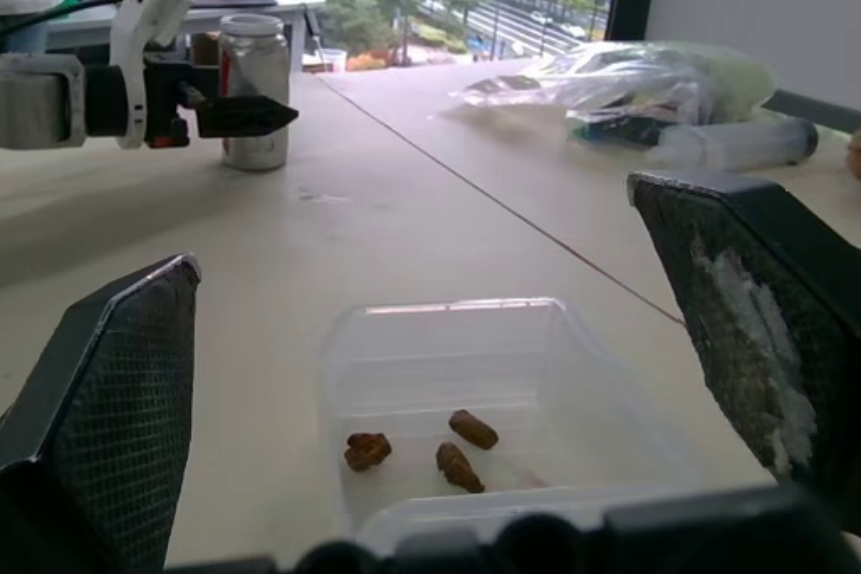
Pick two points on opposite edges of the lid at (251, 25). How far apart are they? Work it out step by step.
Real size ≈ 4.5 cm
Endpoints: (220, 25), (282, 25)
Size in pixels = 282 - 220 = 62 px
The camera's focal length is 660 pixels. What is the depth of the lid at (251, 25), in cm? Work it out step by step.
Depth = focal length * real size / size in pixels = 660 * 4.5 / 62 = 47.9 cm
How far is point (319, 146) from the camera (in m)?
0.581
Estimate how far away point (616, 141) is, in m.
0.622
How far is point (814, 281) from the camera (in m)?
0.062
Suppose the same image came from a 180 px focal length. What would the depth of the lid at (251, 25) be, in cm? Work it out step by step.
Depth = focal length * real size / size in pixels = 180 * 4.5 / 62 = 13.1 cm
